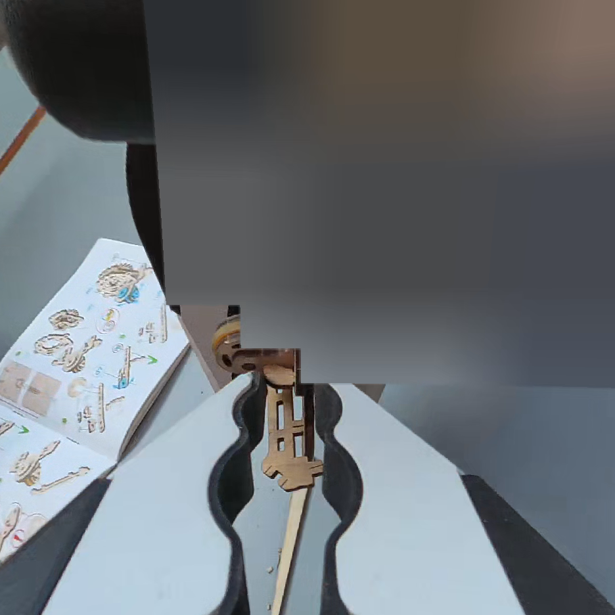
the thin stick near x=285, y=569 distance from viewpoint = 234 mm
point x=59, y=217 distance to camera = 479 mm
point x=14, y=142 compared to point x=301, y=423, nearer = point x=301, y=423
